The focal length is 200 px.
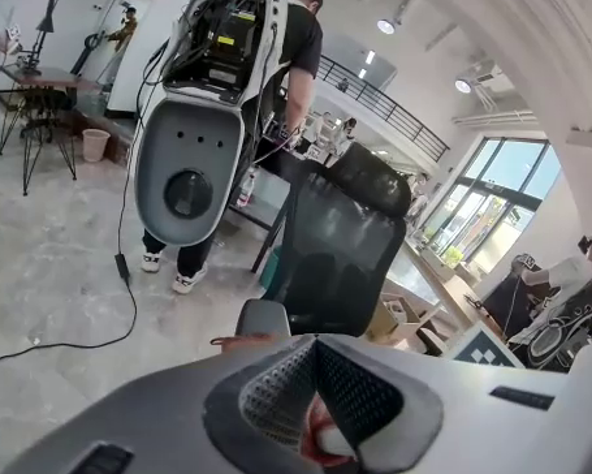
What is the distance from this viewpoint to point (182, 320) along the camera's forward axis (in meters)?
0.935

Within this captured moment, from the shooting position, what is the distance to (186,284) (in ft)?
3.526

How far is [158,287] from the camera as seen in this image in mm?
1019

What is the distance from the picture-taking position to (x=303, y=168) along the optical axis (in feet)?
2.083

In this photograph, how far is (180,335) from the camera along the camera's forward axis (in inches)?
34.03

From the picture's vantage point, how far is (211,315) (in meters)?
1.050

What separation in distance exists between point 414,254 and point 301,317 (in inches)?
44.76

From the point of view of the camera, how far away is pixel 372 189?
68.4 centimetres

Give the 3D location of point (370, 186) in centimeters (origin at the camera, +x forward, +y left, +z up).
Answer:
(67.9, -26.9, 18.6)

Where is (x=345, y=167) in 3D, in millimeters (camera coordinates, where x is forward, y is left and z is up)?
(647, -168, 242)

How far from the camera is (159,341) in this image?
783 mm

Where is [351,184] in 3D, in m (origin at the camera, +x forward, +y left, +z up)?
(0.666, -0.196, 0.188)

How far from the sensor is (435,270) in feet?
3.812
